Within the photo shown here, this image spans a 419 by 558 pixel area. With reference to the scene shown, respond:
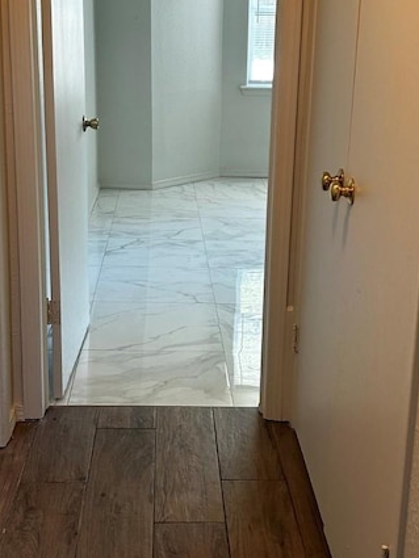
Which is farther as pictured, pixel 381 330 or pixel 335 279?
pixel 335 279

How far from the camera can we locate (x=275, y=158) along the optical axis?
7.95ft

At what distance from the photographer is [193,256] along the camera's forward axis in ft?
14.8

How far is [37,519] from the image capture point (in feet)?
7.01

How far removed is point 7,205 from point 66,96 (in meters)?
0.55

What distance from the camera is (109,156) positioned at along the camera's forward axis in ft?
20.1

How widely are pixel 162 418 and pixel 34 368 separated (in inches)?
18.3

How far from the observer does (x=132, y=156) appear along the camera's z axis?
6.12 meters

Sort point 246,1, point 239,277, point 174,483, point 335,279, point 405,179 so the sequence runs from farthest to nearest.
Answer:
1. point 246,1
2. point 239,277
3. point 174,483
4. point 335,279
5. point 405,179

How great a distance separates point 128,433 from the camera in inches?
101

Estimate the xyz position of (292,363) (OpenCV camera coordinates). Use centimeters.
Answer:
(27, 28, 259)

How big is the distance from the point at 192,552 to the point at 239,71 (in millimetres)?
5129

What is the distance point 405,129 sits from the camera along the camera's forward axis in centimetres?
139

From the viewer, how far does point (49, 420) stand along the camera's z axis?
2635 millimetres

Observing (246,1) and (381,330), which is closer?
(381,330)

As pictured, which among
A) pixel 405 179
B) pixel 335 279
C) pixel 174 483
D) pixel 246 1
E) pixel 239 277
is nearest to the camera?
pixel 405 179

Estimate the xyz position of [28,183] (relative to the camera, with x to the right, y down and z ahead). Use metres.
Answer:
(-0.56, -0.30, 2.40)

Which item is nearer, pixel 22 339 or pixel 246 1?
pixel 22 339

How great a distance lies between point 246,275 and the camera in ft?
13.9

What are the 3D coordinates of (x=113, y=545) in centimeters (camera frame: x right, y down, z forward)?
(-25, 69, 205)

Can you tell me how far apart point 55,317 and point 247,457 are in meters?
0.80

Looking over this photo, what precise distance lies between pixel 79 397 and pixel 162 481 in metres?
0.60

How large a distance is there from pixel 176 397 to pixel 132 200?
10.6ft
